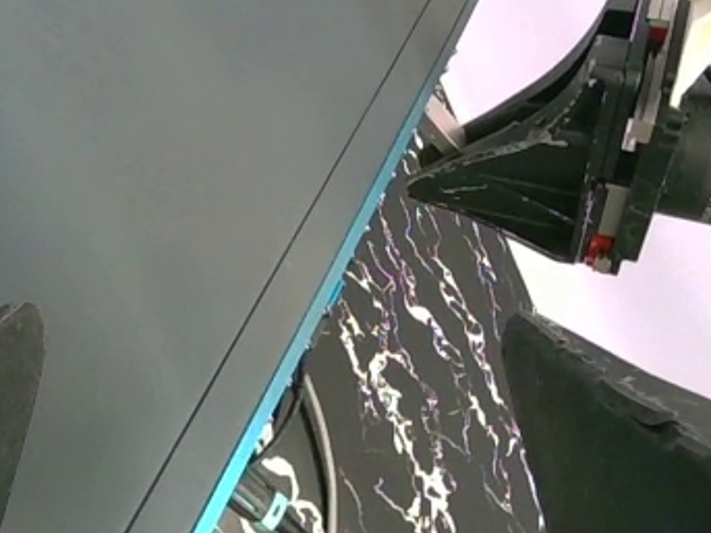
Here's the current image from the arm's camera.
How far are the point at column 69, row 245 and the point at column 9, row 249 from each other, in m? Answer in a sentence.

The vector from the point at column 69, row 245 to the point at column 9, row 249 has a length of 0.016 m.

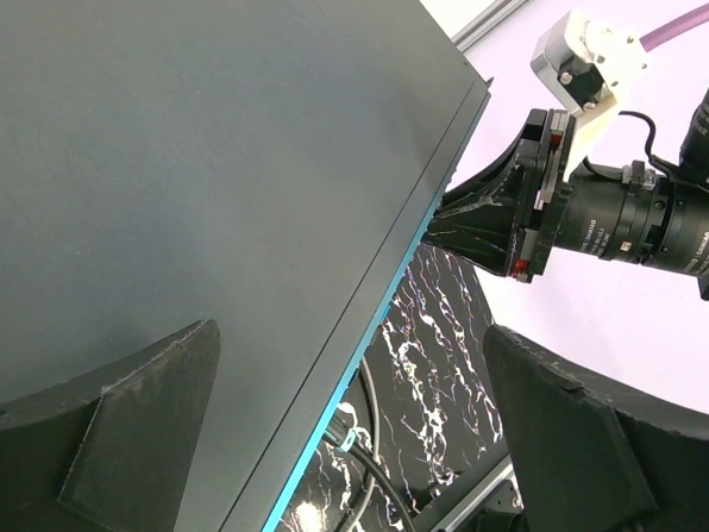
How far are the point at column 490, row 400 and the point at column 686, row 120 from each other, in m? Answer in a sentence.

The vector from the point at column 490, row 400 to the point at column 686, row 120 has a length of 0.521 m.

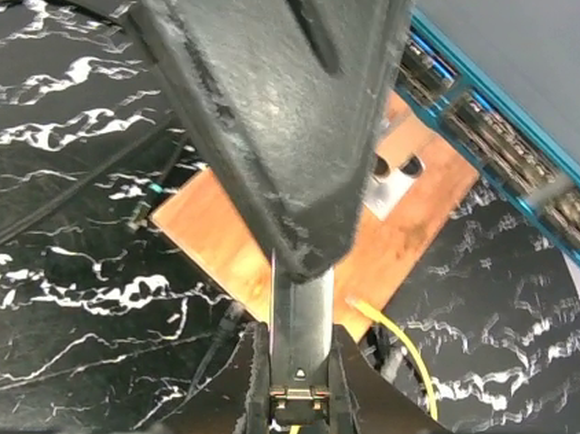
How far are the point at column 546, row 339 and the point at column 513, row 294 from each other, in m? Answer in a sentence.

The vector from the point at column 546, row 339 to the point at column 513, row 294 has a length of 0.068 m.

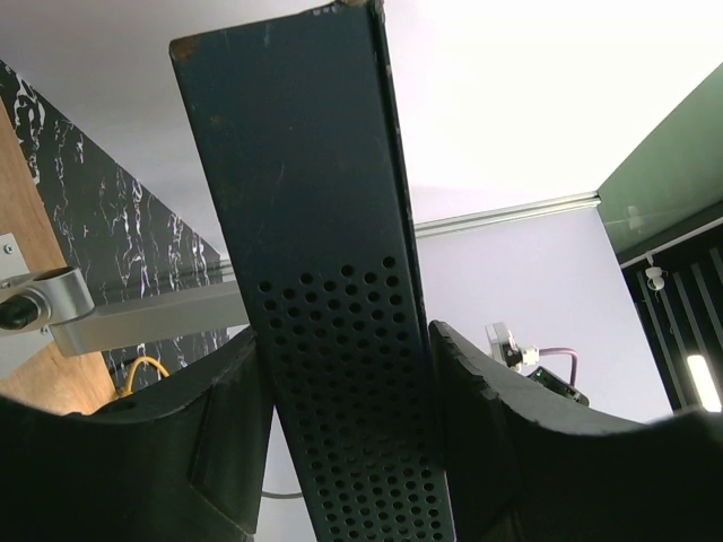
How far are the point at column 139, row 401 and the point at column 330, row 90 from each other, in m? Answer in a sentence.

The vector from the point at column 139, row 401 to the point at column 330, row 90 has a length of 0.070 m.

